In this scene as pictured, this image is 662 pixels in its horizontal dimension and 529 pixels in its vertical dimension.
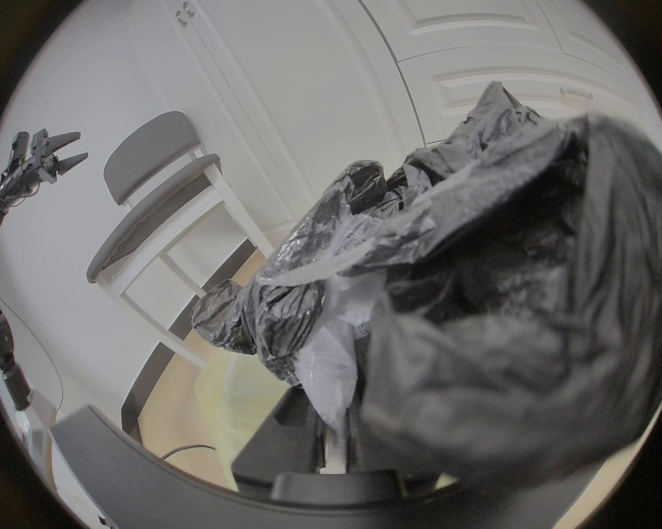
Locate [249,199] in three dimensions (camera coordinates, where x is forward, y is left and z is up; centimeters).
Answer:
(64.1, 31.9, 25.3)

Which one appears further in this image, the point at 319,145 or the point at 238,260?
the point at 238,260

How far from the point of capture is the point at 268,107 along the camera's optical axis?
1.188ft

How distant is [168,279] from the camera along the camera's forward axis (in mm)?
655

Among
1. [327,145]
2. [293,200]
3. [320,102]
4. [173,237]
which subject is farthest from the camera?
[293,200]

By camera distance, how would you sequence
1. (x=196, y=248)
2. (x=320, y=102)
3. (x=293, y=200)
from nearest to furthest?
(x=320, y=102) < (x=293, y=200) < (x=196, y=248)

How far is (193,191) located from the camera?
265mm

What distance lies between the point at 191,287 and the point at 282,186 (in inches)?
21.37

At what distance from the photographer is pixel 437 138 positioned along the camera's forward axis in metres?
0.30

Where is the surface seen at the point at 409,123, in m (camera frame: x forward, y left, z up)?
(0.297, -0.165, 0.296)

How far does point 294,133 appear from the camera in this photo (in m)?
0.40

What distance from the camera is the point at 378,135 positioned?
342mm

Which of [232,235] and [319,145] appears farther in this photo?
[232,235]

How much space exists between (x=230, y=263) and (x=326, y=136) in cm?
83.1

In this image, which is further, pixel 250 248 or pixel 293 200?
pixel 250 248

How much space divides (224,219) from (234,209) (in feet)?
2.33

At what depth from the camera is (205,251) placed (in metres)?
0.82

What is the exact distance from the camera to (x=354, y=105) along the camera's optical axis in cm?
31.0

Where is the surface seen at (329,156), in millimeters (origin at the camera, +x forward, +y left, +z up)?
(420, 3, 280)

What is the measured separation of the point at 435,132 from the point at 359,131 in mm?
166

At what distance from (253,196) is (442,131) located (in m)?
0.62

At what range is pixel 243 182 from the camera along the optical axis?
58.4 centimetres

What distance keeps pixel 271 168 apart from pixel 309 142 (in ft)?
0.53
